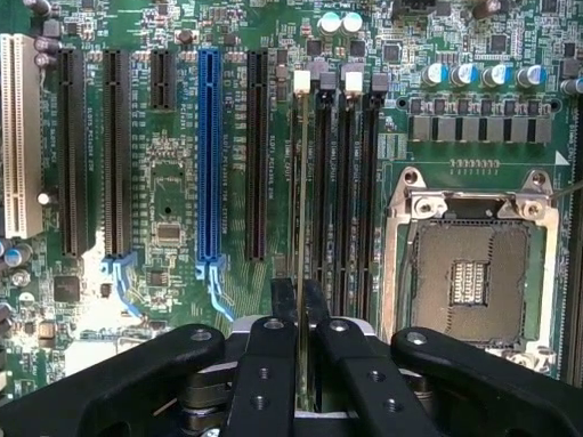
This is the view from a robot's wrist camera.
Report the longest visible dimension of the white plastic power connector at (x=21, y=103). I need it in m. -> 0.083m
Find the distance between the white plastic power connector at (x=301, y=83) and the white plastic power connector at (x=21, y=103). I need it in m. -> 0.114m
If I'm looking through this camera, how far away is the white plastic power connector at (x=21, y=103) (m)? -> 0.182m
